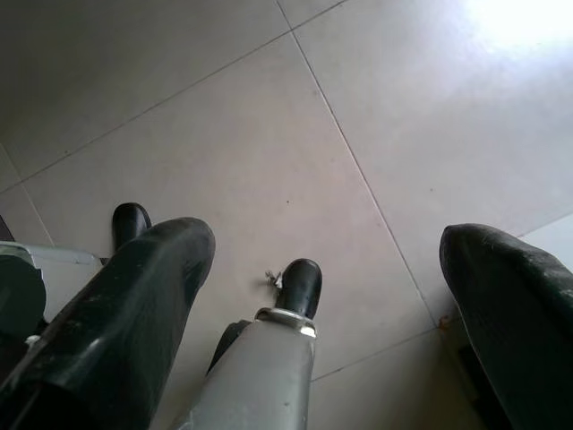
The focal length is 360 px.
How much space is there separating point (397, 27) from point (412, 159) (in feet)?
0.77

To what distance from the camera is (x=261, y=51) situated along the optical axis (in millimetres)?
655

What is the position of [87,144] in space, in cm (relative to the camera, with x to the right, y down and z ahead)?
(-38.1, -12.7, 69.0)

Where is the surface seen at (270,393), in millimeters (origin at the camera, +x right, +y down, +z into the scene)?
(-8, 95, 188)

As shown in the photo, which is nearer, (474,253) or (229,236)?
(474,253)

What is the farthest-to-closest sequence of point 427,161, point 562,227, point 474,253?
point 427,161 > point 562,227 > point 474,253

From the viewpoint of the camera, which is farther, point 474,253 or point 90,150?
point 90,150

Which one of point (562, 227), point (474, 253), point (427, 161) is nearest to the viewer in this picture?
point (474, 253)

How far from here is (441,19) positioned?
24.86 inches

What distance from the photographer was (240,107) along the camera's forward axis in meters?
0.66

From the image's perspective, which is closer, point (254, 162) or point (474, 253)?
point (474, 253)

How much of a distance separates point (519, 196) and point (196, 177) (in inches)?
23.04

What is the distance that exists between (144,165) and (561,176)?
0.75m

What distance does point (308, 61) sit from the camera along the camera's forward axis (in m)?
0.65

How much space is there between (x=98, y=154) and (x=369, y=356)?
2.102ft

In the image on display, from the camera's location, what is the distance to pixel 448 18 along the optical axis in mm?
630

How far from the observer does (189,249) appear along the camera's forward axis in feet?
0.28

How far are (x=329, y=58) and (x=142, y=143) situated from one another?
14.81 inches

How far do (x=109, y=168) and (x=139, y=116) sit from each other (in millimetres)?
114

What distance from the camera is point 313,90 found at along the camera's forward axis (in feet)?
2.15

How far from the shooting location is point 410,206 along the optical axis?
2.148 feet

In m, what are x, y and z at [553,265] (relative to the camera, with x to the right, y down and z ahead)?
(0.051, 0.010, 0.068)

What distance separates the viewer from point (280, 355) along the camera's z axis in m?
0.24
